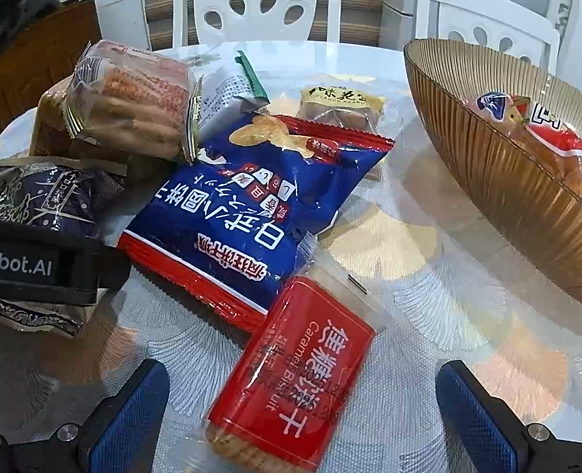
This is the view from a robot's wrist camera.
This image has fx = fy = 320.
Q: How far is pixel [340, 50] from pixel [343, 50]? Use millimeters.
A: 5 millimeters
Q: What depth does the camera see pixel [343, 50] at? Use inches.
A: 16.1 inches
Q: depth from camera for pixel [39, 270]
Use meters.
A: 0.079 meters
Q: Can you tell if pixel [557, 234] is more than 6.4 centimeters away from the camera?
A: Yes
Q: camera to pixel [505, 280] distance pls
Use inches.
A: 5.1 inches
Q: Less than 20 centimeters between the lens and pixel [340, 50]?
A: No
